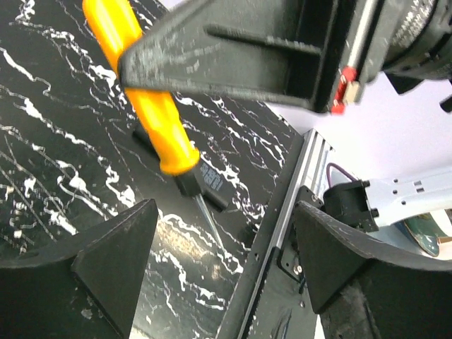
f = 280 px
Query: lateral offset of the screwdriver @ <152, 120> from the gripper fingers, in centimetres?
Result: About 2.8 cm left, I think.
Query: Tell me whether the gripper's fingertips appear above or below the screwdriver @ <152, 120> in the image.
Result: In the image, the gripper's fingertips are below the screwdriver @ <152, 120>.
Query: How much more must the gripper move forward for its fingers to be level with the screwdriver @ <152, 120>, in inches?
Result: 0.2 in or so.
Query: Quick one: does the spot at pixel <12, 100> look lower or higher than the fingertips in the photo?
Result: In the photo, the spot at pixel <12, 100> appears higher than the fingertips.
